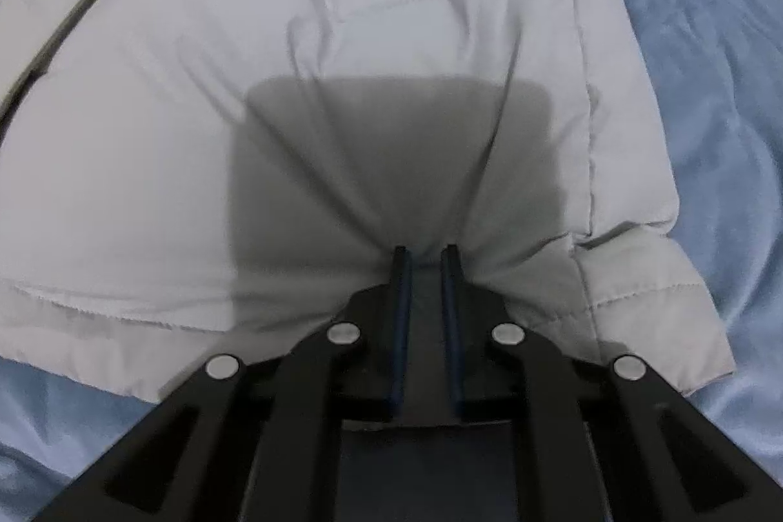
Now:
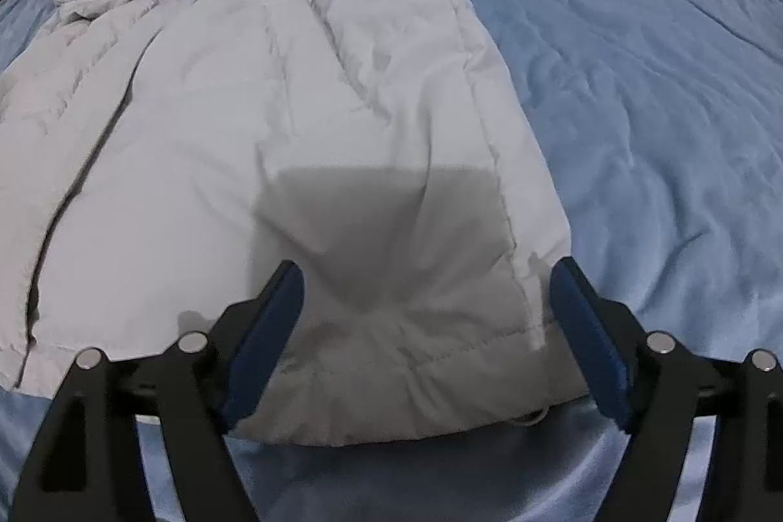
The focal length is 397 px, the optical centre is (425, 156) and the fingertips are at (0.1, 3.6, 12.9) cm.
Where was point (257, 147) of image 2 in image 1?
[290, 28]
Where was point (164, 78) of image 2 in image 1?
out of view
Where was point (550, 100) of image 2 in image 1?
[651, 33]
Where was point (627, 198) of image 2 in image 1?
[738, 165]
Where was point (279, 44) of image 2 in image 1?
out of view
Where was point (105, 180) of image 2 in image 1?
[76, 57]
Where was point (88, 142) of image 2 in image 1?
[67, 8]
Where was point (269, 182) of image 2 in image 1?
[300, 78]
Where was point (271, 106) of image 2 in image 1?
out of view
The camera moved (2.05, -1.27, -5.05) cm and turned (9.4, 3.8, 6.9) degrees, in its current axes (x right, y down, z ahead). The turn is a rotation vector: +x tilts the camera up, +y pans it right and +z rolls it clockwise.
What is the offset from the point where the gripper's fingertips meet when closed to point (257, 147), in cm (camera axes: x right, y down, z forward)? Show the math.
In image 1: (290, 28)
Lens distortion: too large to triangulate
Depth ≈ 15.9 cm
Right of the camera ≈ -7.2 cm
Down from the camera ≈ -0.4 cm
Offset = (right, down, depth) - fingertips = (-7.2, -0.4, 15.9) - (0.1, 3.6, 12.9) = (-7.3, -4.0, 3.0) cm
Between the fingers? no
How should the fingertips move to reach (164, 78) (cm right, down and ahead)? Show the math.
In image 1: out of view, so can't triangulate
Depth ≈ 19.7 cm
Right of the camera ≈ -15.7 cm
Down from the camera ≈ -4.7 cm
Offset = (right, down, depth) - fingertips = (-15.7, -4.7, 19.7) - (0.1, 3.6, 12.9) = (-15.8, -8.3, 6.8) cm
Between the fingers? no
